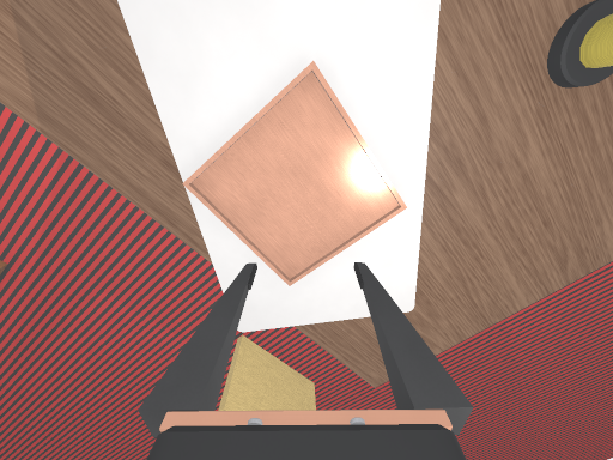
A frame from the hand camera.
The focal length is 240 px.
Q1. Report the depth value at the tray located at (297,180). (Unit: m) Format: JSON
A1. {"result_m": 0.358}

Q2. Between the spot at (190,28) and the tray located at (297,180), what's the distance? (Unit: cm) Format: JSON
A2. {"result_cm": 21.7}

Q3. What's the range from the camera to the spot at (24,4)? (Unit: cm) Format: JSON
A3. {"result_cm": 26.6}

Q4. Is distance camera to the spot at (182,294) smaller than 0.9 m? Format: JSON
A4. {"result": false}

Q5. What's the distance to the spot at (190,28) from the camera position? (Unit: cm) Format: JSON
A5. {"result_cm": 27.9}

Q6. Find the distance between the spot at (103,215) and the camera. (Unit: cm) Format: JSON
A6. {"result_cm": 117.5}

